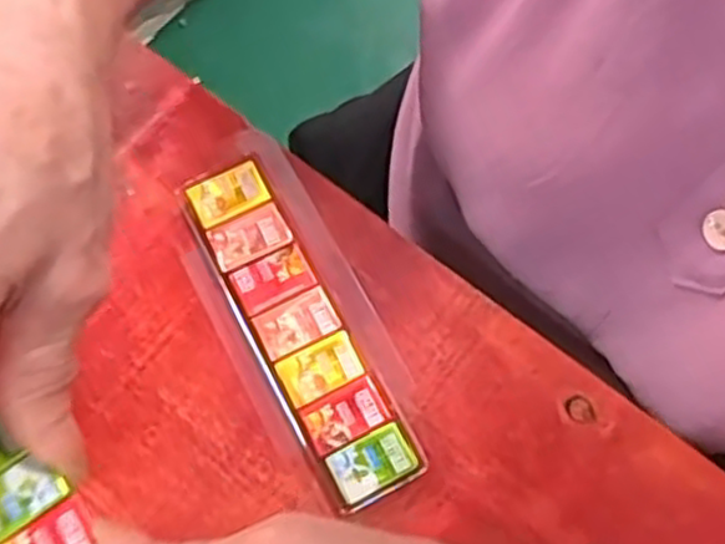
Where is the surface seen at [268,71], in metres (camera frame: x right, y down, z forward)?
(-0.126, -0.269, 1.151)

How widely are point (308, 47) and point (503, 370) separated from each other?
952 mm

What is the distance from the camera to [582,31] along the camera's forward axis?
24.5cm

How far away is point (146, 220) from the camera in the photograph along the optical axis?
300 millimetres

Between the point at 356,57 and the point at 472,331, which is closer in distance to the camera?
the point at 472,331

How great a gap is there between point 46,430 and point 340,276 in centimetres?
10.6

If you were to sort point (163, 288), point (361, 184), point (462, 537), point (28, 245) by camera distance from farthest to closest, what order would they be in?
point (361, 184)
point (163, 288)
point (462, 537)
point (28, 245)

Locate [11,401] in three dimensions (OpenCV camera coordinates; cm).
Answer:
(-9.1, 3.4, 22.5)

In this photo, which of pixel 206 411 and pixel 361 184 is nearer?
pixel 206 411

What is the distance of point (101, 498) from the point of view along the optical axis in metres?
0.27

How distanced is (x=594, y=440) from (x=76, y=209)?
170 millimetres

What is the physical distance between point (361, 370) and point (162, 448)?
0.225ft

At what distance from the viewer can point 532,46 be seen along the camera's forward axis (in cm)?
26.1

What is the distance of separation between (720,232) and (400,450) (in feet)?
0.40

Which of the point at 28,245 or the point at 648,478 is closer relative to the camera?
the point at 28,245

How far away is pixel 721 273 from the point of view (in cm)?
25.9

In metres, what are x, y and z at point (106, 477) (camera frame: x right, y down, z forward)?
(-0.081, 0.065, 0.275)

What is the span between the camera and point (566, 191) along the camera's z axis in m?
0.27

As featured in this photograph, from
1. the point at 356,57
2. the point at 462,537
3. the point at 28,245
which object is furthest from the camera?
the point at 356,57

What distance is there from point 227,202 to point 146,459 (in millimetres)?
88

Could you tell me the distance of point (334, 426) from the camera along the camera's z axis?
26.7 cm

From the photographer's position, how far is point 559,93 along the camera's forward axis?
257mm

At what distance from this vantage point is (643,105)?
242mm
